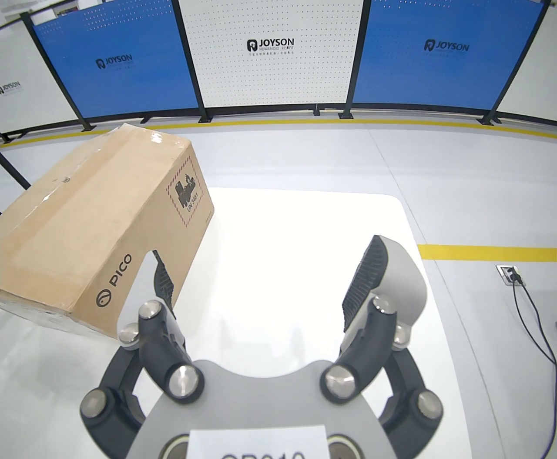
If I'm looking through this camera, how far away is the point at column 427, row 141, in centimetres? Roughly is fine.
Approx. 178 centimetres
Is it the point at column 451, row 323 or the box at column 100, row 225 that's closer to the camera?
The box at column 100, row 225
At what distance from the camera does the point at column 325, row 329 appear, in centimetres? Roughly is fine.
Approx. 32 centimetres
